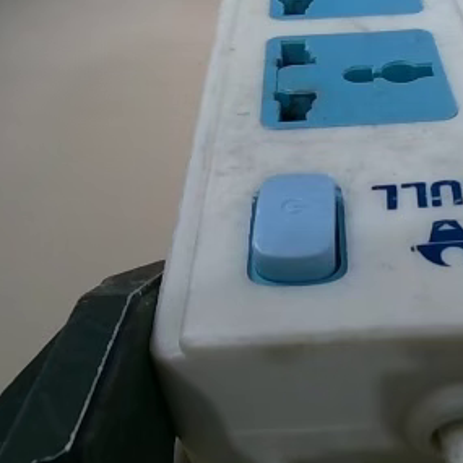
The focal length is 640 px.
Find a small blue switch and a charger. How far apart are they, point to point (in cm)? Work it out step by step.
Small blue switch: at (293, 246), depth ≈ 7.5 cm
Charger: at (384, 301), depth ≈ 7.3 cm
Offset in the image plane ≈ 1.2 cm
Depth offset = 7.5 − 7.3 = 0.2 cm
Total distance = √(offset in the image plane² + depth offset²) = √(1.2² + 0.2²) = 1.2 cm
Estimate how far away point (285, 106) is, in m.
0.108
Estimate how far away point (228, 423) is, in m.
0.078
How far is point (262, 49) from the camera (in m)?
0.118
